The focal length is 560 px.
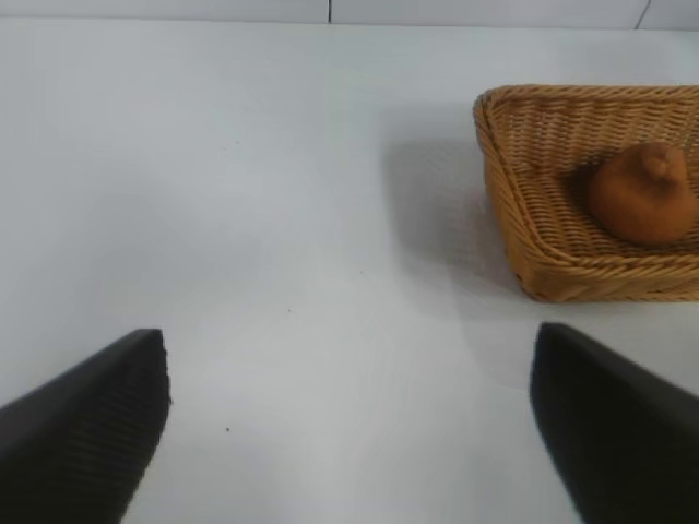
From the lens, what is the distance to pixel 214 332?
0.389 metres

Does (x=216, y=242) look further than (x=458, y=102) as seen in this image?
No

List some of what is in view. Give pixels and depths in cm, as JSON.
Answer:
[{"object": "table", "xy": [274, 239], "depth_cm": 45.2}]

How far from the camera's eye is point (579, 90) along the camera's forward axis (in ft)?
1.562

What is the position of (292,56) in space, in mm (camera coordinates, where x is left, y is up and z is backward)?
(71, 212, -628)

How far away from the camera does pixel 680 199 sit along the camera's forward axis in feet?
1.395

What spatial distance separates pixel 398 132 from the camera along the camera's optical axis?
556mm

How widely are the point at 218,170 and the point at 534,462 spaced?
34.3cm

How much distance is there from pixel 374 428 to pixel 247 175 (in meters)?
0.256

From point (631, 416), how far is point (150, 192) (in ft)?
1.489

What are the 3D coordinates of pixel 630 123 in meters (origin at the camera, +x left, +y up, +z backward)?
(-0.237, 0.107, -0.490)

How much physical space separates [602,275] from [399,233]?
17.3 cm

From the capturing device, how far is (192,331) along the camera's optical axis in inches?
15.30

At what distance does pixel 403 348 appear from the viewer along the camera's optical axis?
390 millimetres

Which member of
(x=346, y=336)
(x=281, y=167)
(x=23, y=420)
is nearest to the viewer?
(x=23, y=420)

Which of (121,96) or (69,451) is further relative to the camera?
(121,96)

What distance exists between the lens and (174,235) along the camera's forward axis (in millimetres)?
448

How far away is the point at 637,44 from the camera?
2.272 feet
